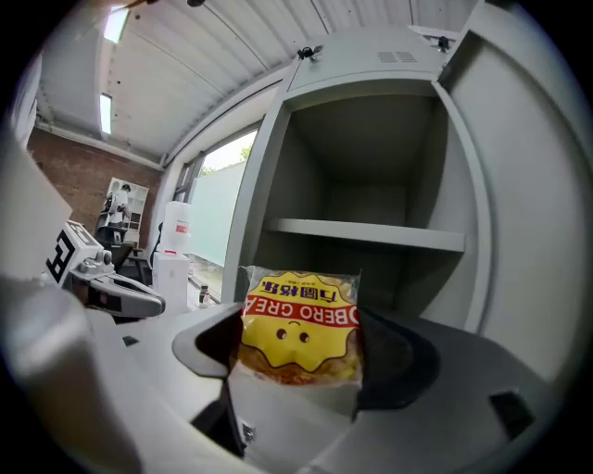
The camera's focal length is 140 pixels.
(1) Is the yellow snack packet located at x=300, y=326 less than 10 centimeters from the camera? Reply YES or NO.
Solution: YES
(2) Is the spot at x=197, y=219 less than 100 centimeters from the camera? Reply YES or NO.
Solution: NO
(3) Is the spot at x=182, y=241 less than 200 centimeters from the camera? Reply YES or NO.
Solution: YES
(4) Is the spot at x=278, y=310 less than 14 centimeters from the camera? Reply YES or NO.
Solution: YES
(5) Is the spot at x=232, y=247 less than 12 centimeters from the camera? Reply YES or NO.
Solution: NO
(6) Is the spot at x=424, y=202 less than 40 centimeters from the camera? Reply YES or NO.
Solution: YES
